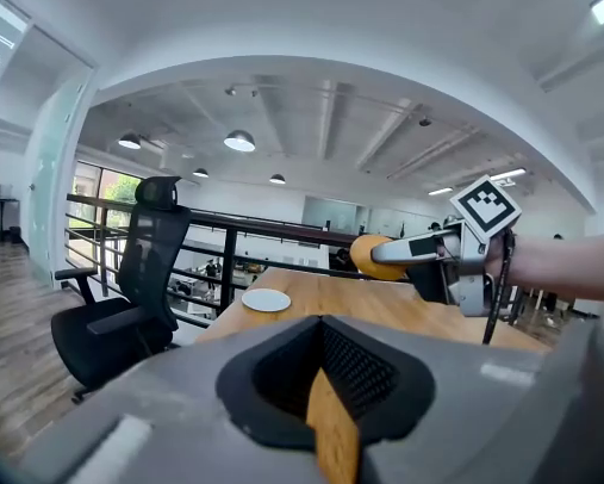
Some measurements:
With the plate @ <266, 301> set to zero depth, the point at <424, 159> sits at 3.4 m.
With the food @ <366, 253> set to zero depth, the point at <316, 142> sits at 4.7 m.
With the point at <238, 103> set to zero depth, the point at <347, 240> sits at -2.2 m.
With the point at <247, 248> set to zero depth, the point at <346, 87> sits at -4.0 m.
